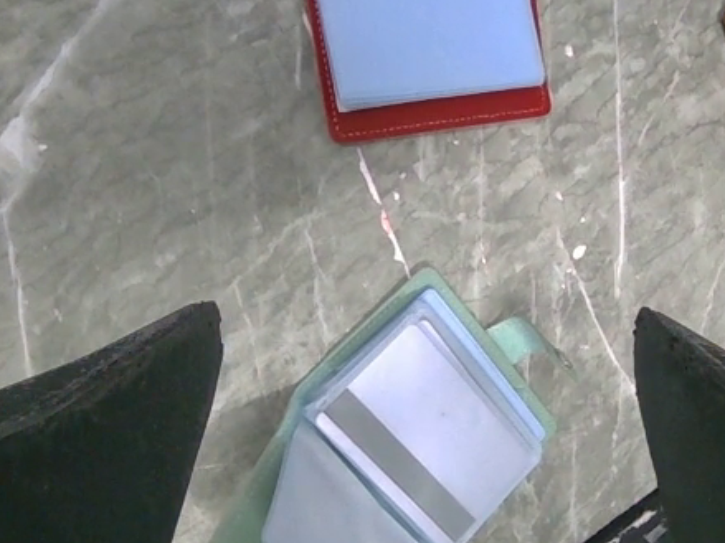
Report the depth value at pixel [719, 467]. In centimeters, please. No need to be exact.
10 centimeters.
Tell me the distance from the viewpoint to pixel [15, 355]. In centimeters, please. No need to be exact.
26 centimeters.
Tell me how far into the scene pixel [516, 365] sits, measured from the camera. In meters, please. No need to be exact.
0.33 meters.
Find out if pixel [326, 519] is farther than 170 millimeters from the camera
Yes.
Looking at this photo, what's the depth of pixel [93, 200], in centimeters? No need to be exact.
26 centimeters.
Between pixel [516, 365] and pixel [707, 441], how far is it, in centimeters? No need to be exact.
23 centimeters.
